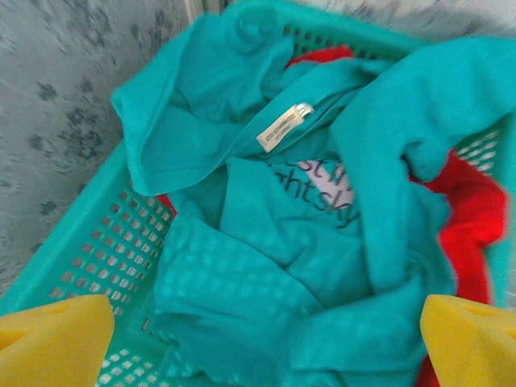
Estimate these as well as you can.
Question: Which side edge of the frame is the red t-shirt @ column 472, row 218 closest to: right or left?
Options: right | left
Answer: right

Question: Which side should I shove the red t-shirt @ column 472, row 218 from, left or right, so it slides out of the frame across the closer side edge?
Options: right | left
Answer: left

